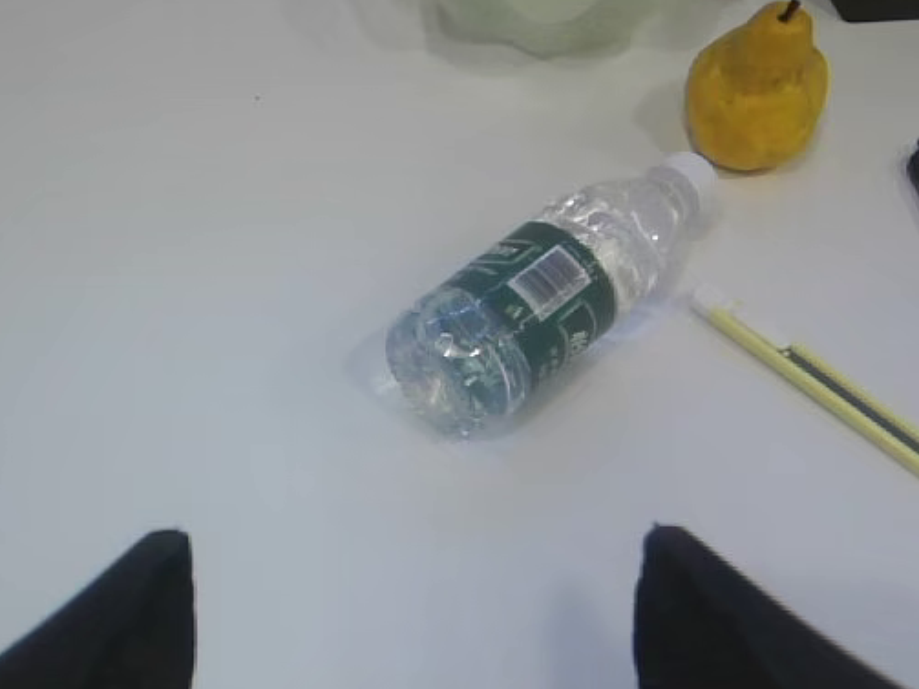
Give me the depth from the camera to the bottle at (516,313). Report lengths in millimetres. About 348 millimetres.
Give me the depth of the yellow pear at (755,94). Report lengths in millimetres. About 435 millimetres.
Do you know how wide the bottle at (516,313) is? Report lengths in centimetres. About 5.7 centimetres.
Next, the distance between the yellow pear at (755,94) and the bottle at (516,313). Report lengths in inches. About 7.4 inches.
